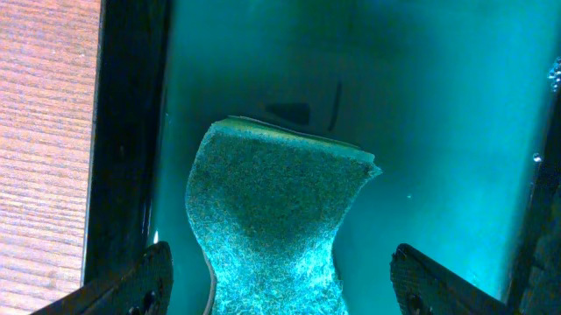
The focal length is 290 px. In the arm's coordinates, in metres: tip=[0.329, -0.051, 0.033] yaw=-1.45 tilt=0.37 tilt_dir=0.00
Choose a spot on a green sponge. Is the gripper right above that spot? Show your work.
Green sponge: at (273, 218)
Spot straight below the gripper: (278, 243)
Gap right in the image ≈ -0.003 m
Gap up in the image ≈ 0.009 m
Image right, in the arm's axes = (cos(yaw), sin(yaw)) = (cos(-1.45), sin(-1.45)) = (0.121, -0.993)
Image up, in the arm's axes = (-sin(yaw), cos(yaw)) = (0.993, 0.121)
Move = gap right · image right + gap up · image up = -0.003 · (0.121, -0.993) + 0.009 · (0.993, 0.121) = (0.009, 0.004) m
Goal = tip + move = (0.329, -0.051) + (0.009, 0.004) = (0.338, -0.047) m
Distance to move = √(0.009² + 0.004²) = 0.010 m
Lined up (within 0.02 m)? 0.010 < 0.02, so yes
